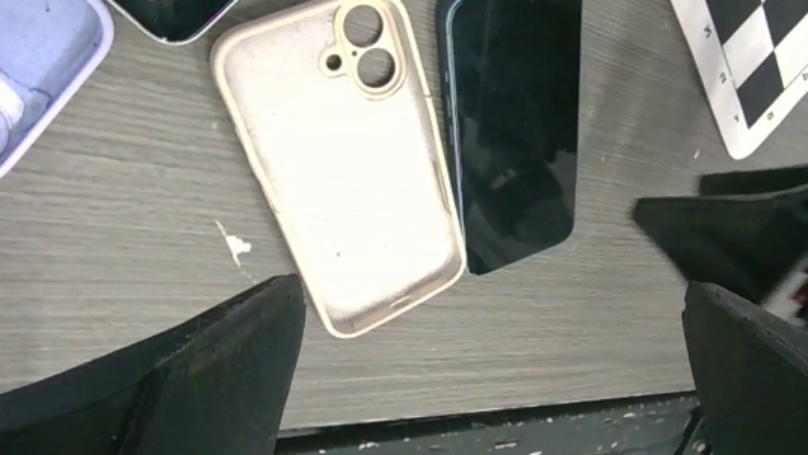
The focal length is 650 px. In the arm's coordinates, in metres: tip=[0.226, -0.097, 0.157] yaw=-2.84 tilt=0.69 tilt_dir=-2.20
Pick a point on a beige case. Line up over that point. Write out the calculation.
Beige case: pixel (340, 136)
Going straight down, the gripper lands at: (290, 115)
Gap right in the image ~ 0.019 m
Gap up in the image ~ -0.013 m
Image right, in the arm's axes = (cos(yaw), sin(yaw)) = (cos(-2.84), sin(-2.84)) = (-0.955, -0.297)
Image up, in the arm's axes = (-sin(yaw), cos(yaw)) = (0.297, -0.955)
Move = gap right * image right + gap up * image up = 0.019 * (-0.955, -0.297) + (-0.013) * (0.297, -0.955) = (-0.022, 0.007) m
New position = tip + move = (0.226, -0.097) + (-0.022, 0.007) = (0.204, -0.090) m
Distance to move = sqrt((-0.022)**2 + 0.007**2) = 0.023 m
Lined up to begin with (within 0.02 m)? 0.023 >= 0.02, so no
